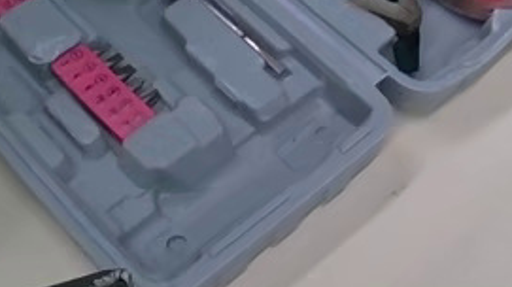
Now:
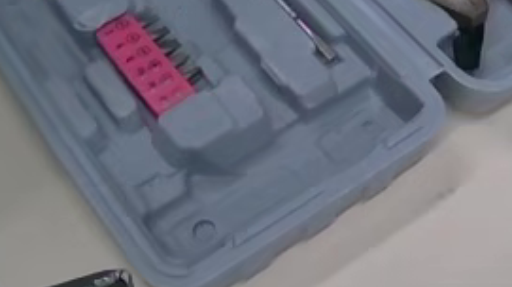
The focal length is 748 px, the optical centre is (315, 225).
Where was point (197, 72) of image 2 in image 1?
[155, 95]
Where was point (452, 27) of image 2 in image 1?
[390, 33]
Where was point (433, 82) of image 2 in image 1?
[378, 86]
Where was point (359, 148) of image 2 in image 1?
[316, 154]
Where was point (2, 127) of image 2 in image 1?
out of view
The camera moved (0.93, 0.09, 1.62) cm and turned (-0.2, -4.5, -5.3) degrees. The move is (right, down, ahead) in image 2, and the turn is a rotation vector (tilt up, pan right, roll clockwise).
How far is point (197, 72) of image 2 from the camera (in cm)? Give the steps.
In image 1: (155, 95)
Lens distortion: small
With the camera's turn undone = (155, 95) rotated by (0.2, 4.5, 5.3) degrees = (228, 83)
Shift in x = 228 - 197 = 31 px
Pixels from centre = 228 - 315 = -87 px
Depth = (focal length * move right - pixels from centre * move ahead) / shift = (748 * 0.93 - (-87) * 1.62) / 31 = (695.64 - (-140.94)) / 31 = 836.58 / 31 = 27.0 cm
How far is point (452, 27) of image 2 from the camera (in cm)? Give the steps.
In image 1: (390, 33)
Lens distortion: small
With the camera's turn undone = (390, 33) rotated by (0.2, 4.5, 5.3) degrees = (468, 38)
Shift in x = 468 - 452 = 16 px
Pixels from centre = 468 - 315 = 153 px
Depth = (focal length * move right - pixels from centre * move ahead) / shift = (748 * 0.93 - 153 * 1.62) / 16 = (695.64 - 247.86) / 16 = 447.78 / 16 = 28.0 cm
